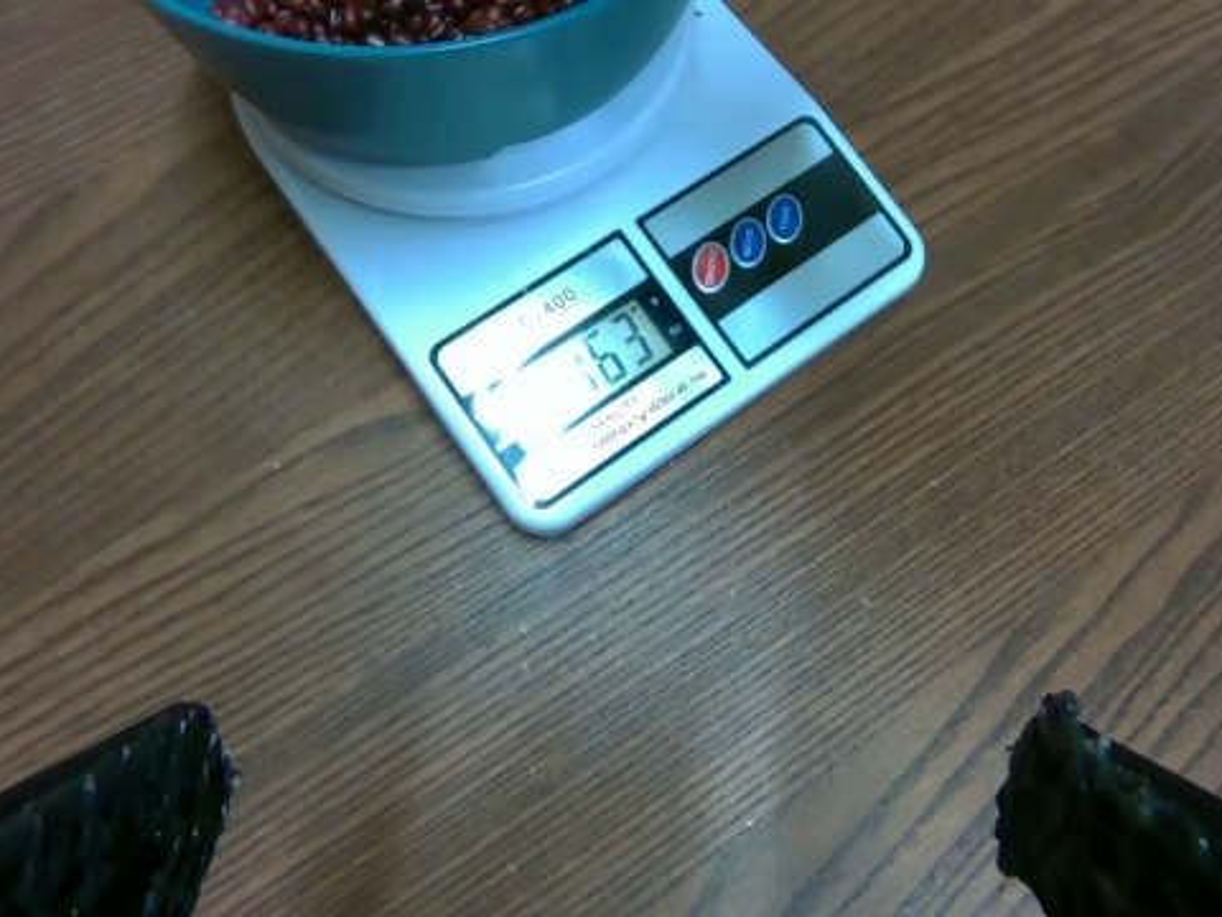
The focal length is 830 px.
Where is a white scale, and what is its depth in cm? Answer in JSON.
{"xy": [604, 278], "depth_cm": 24.2}
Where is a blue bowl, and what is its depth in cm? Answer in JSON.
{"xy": [421, 103], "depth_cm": 18.3}
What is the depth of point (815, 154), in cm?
25.7
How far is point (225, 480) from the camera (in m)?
0.241
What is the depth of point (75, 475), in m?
0.240
